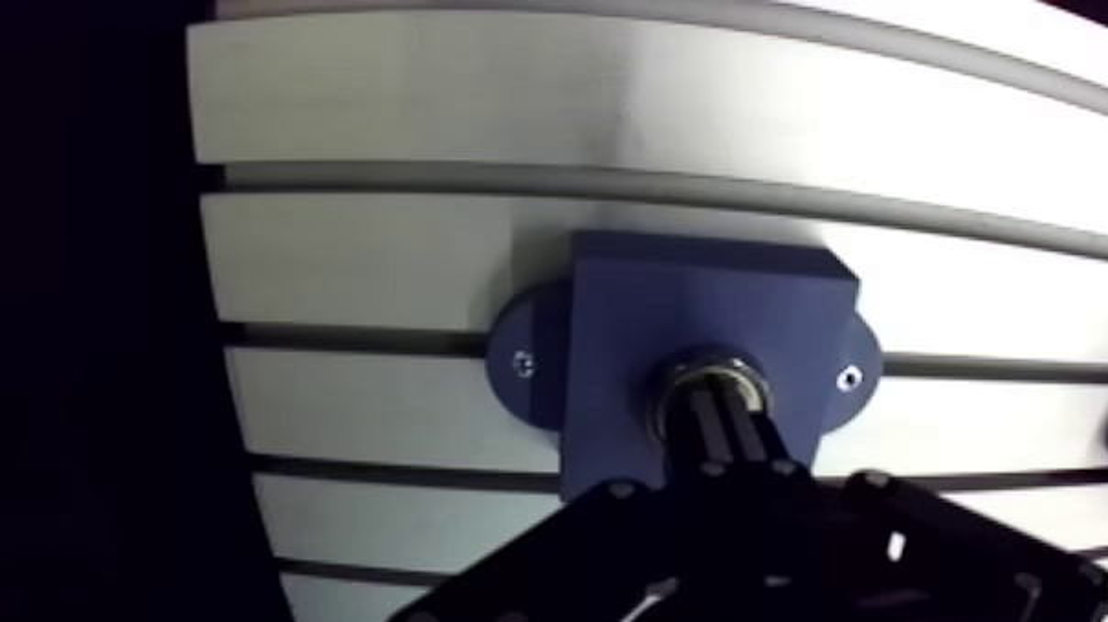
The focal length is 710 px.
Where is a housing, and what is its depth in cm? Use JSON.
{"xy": [624, 314], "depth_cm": 17.7}
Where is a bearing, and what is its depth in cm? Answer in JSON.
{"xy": [681, 373], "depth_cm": 17.8}
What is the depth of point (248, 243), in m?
0.189
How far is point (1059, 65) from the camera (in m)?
0.169
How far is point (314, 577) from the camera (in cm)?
25.1
